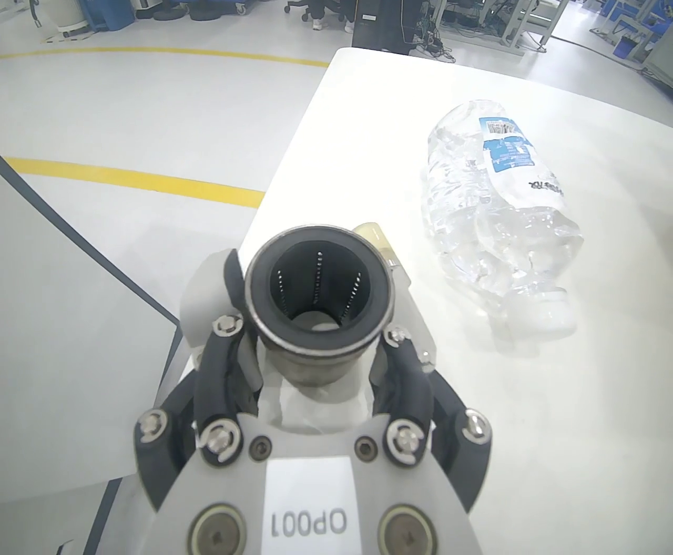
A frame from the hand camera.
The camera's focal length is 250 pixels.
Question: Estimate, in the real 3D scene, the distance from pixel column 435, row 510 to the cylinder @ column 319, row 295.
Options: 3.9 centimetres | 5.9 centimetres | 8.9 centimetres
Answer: 8.9 centimetres

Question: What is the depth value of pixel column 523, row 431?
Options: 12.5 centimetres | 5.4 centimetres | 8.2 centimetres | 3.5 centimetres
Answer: 12.5 centimetres

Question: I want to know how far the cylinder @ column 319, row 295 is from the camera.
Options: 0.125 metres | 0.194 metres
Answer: 0.125 metres

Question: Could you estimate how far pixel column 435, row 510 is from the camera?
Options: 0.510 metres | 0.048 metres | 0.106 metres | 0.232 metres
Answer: 0.048 metres

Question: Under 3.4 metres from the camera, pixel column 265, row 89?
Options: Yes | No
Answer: Yes

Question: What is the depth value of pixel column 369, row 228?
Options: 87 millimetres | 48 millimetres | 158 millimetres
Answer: 158 millimetres

